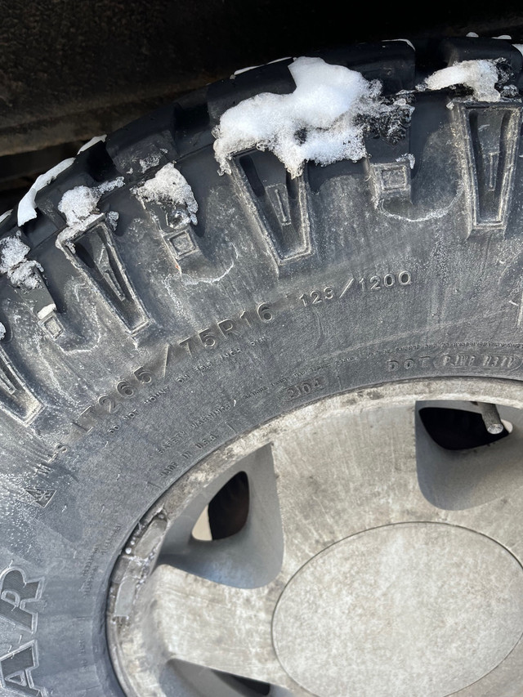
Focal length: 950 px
Q: Tell me the distance from the camera to the tire size marking located at (161, 369).
[A] 0.29 meters
[B] 0.63 meters
[C] 0.06 meters
[D] 0.13 meters
A: B
Q: If you measured straight from the ice chunk located at (305, 118) to the tire size marking located at (161, 369) with a ruler, what would you get?
[A] 0.09 meters
[B] 0.19 meters
A: B
Q: depth check: the ice chunk located at (305, 118) beyond the wheel spoke located at (346, 479)?
[A] Yes
[B] No
A: B
Q: Is the surface at (121, 349) more in the foreground than the surface at (244, 5)?
[A] Yes
[B] No
A: A
Q: What's the length of the vector from the surface at (121, 349) to the wheel spoke located at (346, 479)?
[A] 0.31 meters
[B] 0.11 meters
[C] 0.15 meters
[D] 0.22 meters
A: D
Q: Any idea how far the surface at (244, 5) is from the surface at (289, 320)?
[A] 0.81 meters
[B] 0.52 meters
[C] 0.34 meters
[D] 1.26 meters
A: C
